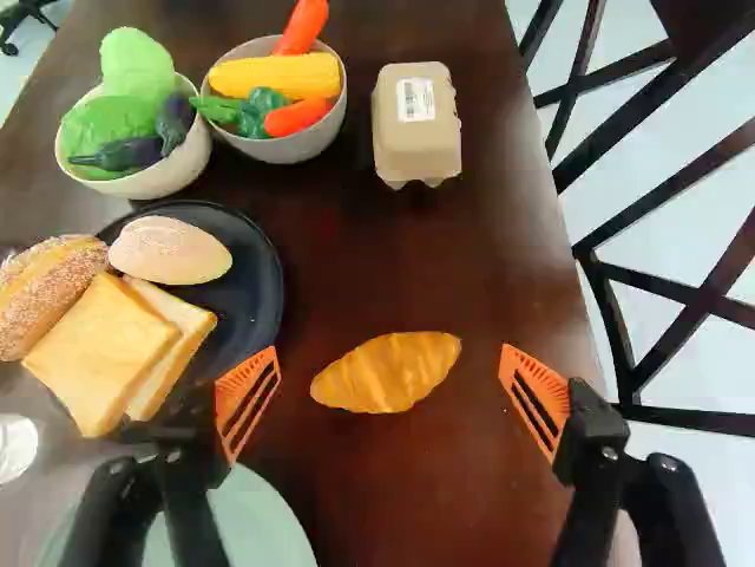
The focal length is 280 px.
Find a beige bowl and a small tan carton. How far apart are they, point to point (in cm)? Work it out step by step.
Beige bowl: at (308, 143), depth ≈ 30.4 cm
Small tan carton: at (418, 124), depth ≈ 28.3 cm
Offset across the image ≈ 11.7 cm
Depth offset = 30.4 - 28.3 = 2.1 cm
Distance = √(offset across the image² + depth offset²) = √(11.7² + 2.1²) = 11.9 cm
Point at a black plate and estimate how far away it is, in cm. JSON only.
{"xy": [261, 278], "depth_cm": 29.6}
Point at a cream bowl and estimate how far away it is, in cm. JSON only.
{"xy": [178, 171], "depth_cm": 29.9}
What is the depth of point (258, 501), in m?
0.230
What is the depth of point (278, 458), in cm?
25.3
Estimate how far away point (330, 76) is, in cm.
30.1
